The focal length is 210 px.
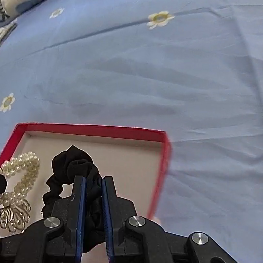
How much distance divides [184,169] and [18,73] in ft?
1.303

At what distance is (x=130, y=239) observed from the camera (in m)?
0.072

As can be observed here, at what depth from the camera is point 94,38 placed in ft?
1.122

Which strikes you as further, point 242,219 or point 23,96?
point 23,96

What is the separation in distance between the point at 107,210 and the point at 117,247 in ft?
0.073

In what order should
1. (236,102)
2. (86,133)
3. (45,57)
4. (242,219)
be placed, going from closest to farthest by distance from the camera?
1. (242,219)
2. (236,102)
3. (86,133)
4. (45,57)

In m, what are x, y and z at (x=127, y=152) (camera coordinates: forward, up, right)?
(0.206, -0.021, -0.004)

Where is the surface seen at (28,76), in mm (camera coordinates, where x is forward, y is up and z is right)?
(370, 113, -204)

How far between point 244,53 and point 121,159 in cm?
19.1

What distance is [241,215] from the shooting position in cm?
14.1

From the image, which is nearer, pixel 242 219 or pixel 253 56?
pixel 242 219

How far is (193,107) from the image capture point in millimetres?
207

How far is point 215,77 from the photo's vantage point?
0.212 meters

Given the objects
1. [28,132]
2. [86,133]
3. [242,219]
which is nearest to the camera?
[242,219]

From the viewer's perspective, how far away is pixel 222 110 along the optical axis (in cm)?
19.2

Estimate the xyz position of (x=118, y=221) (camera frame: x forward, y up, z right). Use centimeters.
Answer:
(8.1, -3.7, -0.4)

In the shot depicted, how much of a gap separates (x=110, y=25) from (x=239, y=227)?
36.1cm

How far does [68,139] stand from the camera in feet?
0.786

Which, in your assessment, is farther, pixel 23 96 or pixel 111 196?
pixel 23 96

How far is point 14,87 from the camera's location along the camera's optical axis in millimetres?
370

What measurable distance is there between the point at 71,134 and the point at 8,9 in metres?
0.745

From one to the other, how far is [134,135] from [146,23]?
0.210 m

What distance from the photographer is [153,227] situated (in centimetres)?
7.5
